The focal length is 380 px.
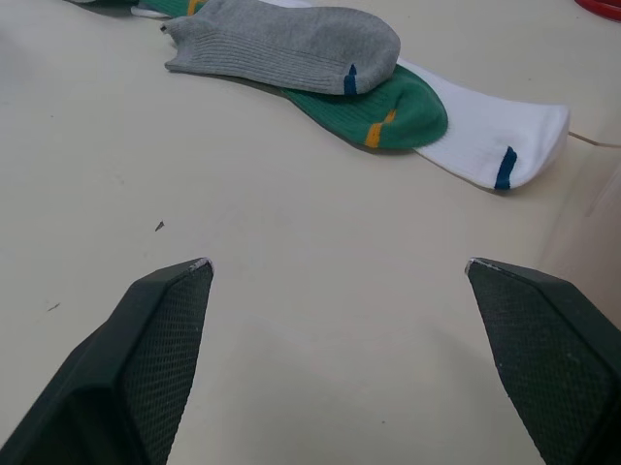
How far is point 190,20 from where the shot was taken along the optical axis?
30.2 centimetres

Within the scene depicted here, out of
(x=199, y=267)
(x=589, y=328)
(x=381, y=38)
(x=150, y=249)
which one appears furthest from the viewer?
(x=381, y=38)

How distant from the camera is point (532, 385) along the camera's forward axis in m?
0.074

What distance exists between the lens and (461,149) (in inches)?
8.92

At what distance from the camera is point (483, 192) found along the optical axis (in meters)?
0.212

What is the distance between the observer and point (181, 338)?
79 millimetres

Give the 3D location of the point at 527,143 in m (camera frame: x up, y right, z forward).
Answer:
(0.051, 0.126, 0.219)

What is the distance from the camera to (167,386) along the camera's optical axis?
0.070 m

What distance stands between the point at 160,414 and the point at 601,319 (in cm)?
8.0

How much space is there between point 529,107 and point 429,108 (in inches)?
2.68

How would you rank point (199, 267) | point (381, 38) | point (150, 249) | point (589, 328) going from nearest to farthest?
1. point (589, 328)
2. point (199, 267)
3. point (150, 249)
4. point (381, 38)

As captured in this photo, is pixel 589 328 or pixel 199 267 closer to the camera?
pixel 589 328

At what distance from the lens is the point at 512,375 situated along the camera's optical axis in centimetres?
8.1

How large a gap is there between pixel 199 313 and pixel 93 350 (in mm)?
34

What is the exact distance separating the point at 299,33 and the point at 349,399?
0.828ft

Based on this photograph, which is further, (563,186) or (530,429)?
(563,186)

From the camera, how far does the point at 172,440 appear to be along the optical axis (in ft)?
0.239

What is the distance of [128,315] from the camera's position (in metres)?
0.066

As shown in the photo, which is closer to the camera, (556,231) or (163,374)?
(163,374)

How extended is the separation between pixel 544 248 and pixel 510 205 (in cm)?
3.0

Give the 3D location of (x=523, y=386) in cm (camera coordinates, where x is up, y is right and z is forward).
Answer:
(-3.2, 4.3, 7.6)

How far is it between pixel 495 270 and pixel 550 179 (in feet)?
0.534

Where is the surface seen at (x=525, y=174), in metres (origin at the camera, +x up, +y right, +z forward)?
(0.030, 0.117, 0.205)
